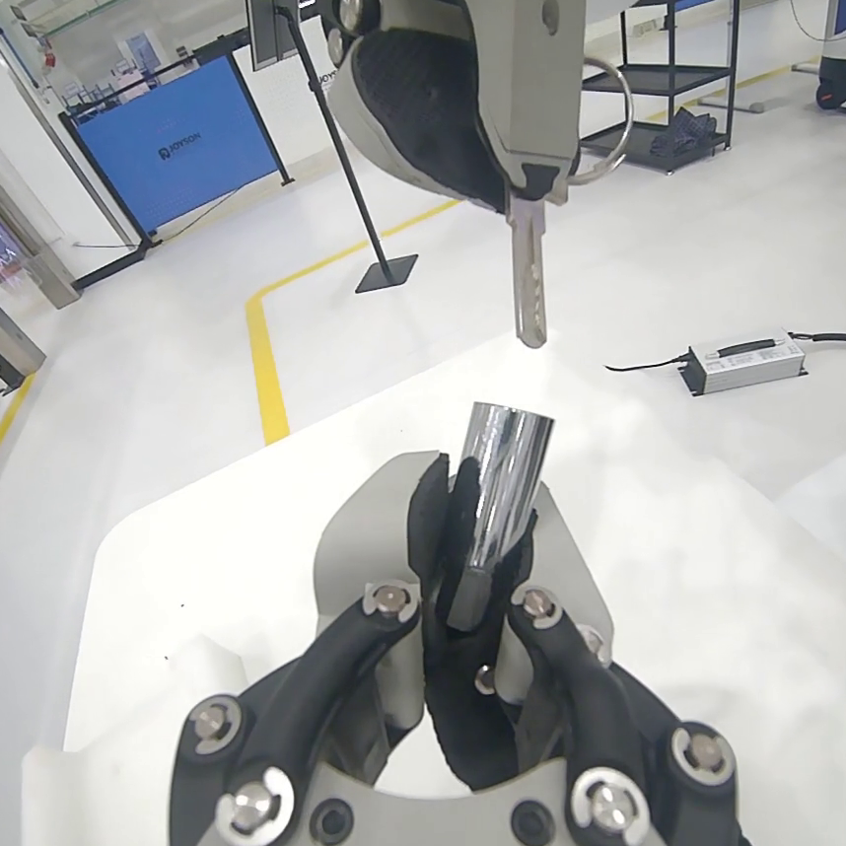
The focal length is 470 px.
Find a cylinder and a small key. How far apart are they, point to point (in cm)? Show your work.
Cylinder: at (507, 441), depth ≈ 10.4 cm
Small key: at (525, 217), depth ≈ 10.7 cm
Offset in the image plane ≈ 5.2 cm
Depth offset = 10.7 − 10.4 = 0.3 cm
Total distance = √(offset in the image plane² + depth offset²) = √(5.2² + 0.3²) = 5.2 cm
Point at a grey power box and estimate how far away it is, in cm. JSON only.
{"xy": [752, 358], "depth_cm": 120.9}
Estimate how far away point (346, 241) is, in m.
2.87
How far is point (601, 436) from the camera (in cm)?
43.6
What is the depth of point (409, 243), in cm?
254.8
